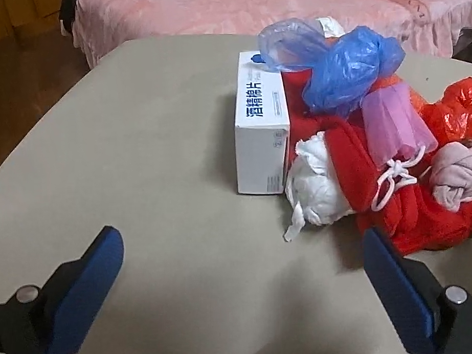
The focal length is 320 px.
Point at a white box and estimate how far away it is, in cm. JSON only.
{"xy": [261, 139], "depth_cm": 17.8}
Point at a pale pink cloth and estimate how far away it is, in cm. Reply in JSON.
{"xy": [458, 177], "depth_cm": 16.0}
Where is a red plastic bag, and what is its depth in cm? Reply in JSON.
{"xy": [468, 113], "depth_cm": 17.8}
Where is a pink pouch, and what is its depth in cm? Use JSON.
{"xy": [394, 124], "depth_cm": 16.7}
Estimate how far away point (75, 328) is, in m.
0.07
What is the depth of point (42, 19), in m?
2.27
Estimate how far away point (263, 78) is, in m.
0.21
